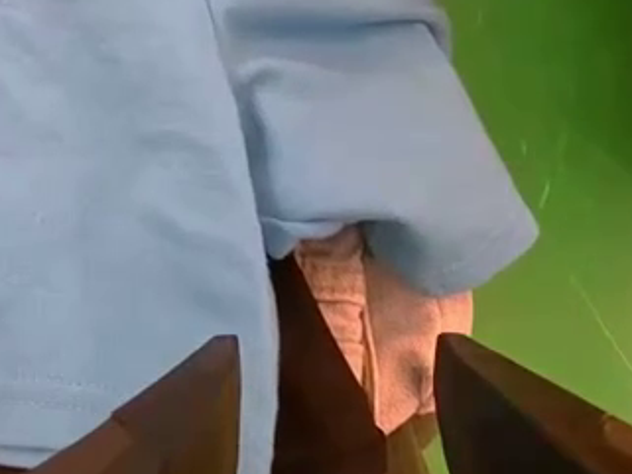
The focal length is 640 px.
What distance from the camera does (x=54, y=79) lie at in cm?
15.5

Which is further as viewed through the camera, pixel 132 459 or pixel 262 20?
pixel 262 20

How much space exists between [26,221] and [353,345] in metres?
0.110

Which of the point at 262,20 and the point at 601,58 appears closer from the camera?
the point at 262,20

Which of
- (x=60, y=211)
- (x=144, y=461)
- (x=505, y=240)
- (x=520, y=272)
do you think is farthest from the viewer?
(x=520, y=272)

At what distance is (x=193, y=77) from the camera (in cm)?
16.3

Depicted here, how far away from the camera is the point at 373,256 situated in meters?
0.222

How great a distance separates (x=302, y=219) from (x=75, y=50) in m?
0.074

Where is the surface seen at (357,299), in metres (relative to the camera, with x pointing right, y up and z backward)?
(0.013, -0.021, -0.215)

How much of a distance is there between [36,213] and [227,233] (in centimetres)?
4.7

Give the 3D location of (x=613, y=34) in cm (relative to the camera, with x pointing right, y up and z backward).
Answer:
(15.1, 10.3, -33.9)

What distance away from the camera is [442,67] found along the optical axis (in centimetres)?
22.9

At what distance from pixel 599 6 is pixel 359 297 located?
8.79 inches

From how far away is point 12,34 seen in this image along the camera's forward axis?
153 millimetres

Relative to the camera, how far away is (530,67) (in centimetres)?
32.0

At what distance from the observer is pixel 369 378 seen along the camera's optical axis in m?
0.220

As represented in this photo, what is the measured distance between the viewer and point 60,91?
6.12 inches

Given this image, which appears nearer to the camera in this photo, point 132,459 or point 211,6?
point 132,459

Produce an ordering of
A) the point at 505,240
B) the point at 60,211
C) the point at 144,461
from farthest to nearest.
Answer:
the point at 505,240, the point at 60,211, the point at 144,461

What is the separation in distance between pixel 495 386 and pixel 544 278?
246 mm

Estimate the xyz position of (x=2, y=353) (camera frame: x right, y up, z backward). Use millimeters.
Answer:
(-75, -28, -148)

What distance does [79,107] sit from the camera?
15.6cm

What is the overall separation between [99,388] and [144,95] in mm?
74
